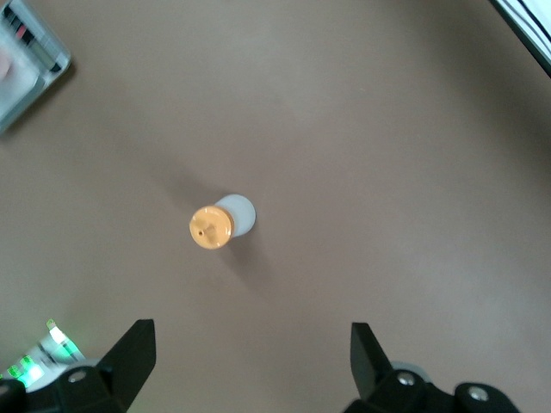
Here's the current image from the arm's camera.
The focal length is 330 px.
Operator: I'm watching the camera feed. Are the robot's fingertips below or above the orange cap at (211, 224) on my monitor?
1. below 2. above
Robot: 1
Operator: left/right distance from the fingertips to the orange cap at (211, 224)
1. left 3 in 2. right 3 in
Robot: 1
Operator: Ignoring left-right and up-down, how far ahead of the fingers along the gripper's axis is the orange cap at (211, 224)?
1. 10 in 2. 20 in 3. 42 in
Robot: 1
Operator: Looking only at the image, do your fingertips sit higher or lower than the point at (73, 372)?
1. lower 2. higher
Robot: 2
